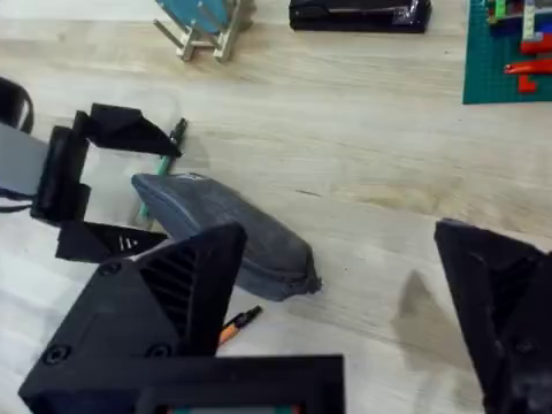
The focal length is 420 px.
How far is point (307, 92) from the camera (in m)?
0.535
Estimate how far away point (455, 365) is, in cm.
39.4
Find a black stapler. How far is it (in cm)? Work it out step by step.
Location: (392, 16)
Edge pixels: (290, 16), (429, 16)
Size in pixels = 429 - 290 = 139 px
Physical size: about 18.0 cm
Distance = focal length * physical size / size in pixels = 420 * 18.0 / 139 = 54.4 cm
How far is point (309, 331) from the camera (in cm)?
44.9
